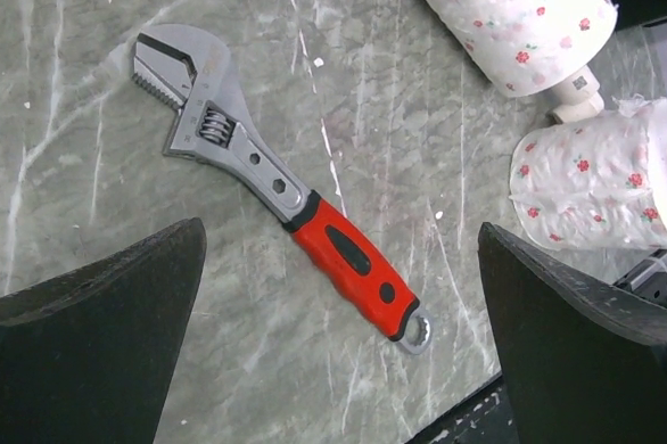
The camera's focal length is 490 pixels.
If the arm must stay on the far side of the orange handle from the printed roll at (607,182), which side of the orange handle should it be on, right or left? left
After flipping this image so top swaps with bottom, is the printed roll on the right or left? right
